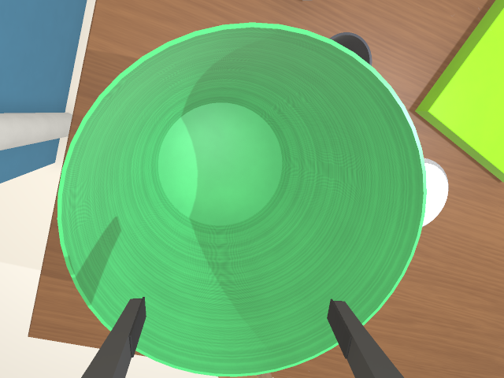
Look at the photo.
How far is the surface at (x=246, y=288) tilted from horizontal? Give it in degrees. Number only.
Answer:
83
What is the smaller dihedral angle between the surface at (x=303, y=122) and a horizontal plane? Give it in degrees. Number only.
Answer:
77
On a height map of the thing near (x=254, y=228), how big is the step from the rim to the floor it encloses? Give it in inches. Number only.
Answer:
7.6
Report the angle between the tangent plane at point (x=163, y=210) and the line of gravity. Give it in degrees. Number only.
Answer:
21
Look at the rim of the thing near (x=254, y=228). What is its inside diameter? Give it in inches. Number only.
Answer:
8.4
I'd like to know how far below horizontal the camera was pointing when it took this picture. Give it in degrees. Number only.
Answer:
71
